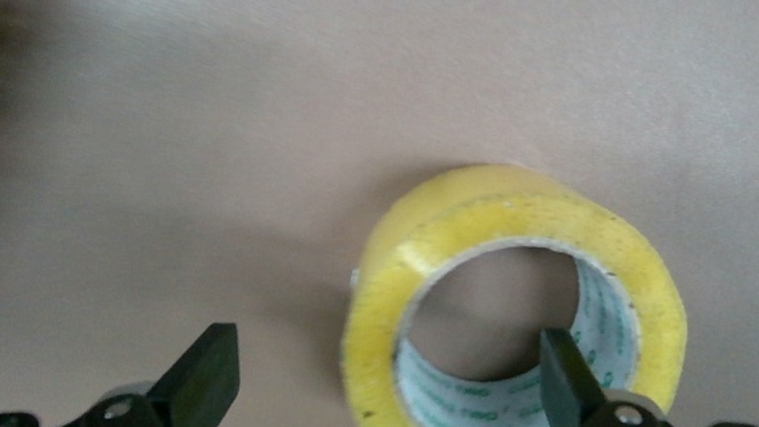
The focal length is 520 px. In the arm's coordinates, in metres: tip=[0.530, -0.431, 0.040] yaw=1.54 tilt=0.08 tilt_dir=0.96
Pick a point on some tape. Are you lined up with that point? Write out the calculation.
Tape: pixel (426, 421)
Where the gripper would land: (390, 356)
Error right in the picture ≈ 0.011 m
Error up in the picture ≈ -0.024 m
Picture right, in the arm's axes = (cos(yaw), sin(yaw)) = (cos(1.54), sin(1.54)) = (0.031, 1.000)
Picture up, in the arm's axes = (-sin(yaw), cos(yaw)) = (-1.000, 0.031)
Move = error right * picture right + error up * picture up = 0.011 * (0.031, 1.000) + (-0.024) * (-1.000, 0.031) = (0.024, 0.010) m
Target = tip + move = (0.530, -0.431) + (0.024, 0.010) = (0.554, -0.421) m
Distance to move = sqrt(0.024^2 + 0.010^2) = 0.026 m
Lined up (within 0.02 m)? 0.026 >= 0.02, so no
